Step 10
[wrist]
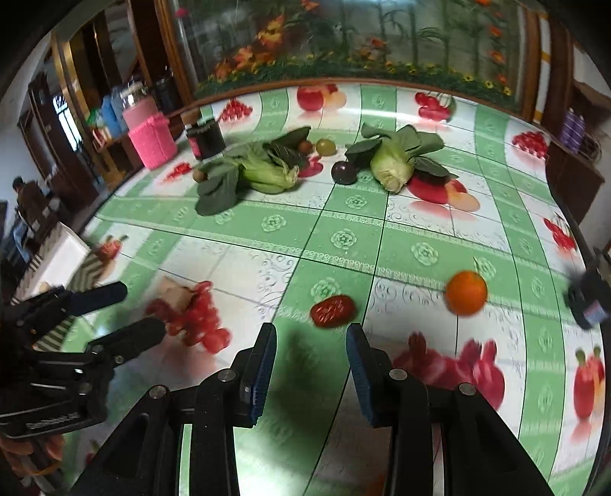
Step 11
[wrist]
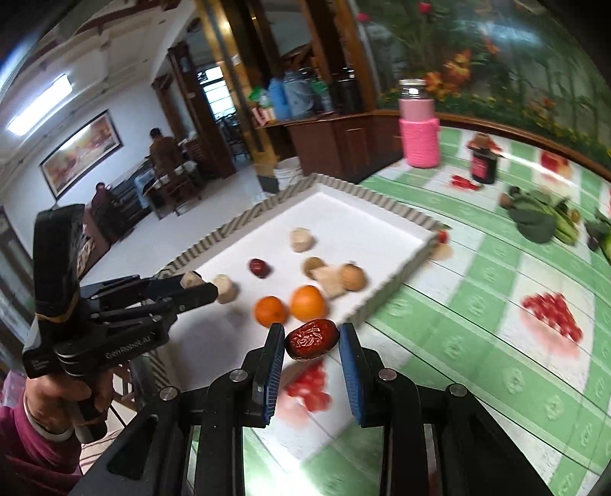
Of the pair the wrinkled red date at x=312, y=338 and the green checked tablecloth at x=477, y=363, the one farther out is the green checked tablecloth.
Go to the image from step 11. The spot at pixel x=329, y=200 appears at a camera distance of 0.361m.
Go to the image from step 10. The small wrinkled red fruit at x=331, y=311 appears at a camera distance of 0.142m.
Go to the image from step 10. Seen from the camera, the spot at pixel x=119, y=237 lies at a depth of 0.251m.
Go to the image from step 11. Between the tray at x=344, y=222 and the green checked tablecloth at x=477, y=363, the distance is 0.241m.
